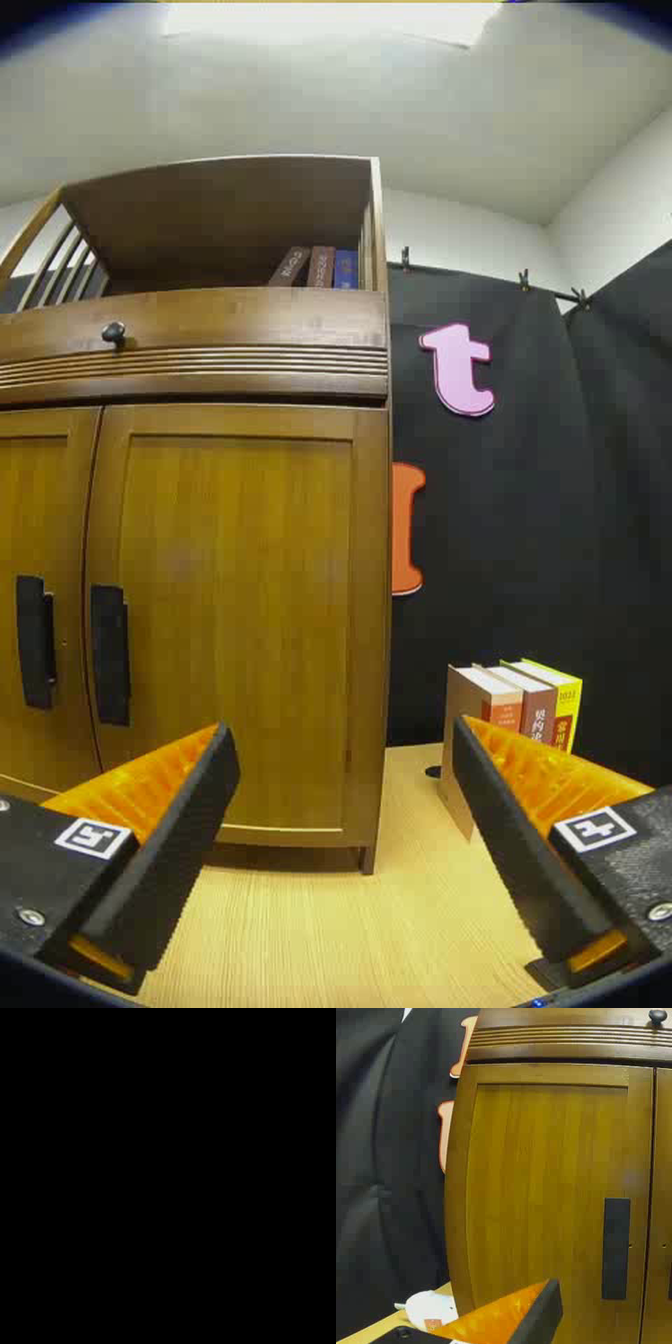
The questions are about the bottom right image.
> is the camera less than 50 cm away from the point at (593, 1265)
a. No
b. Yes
b. Yes
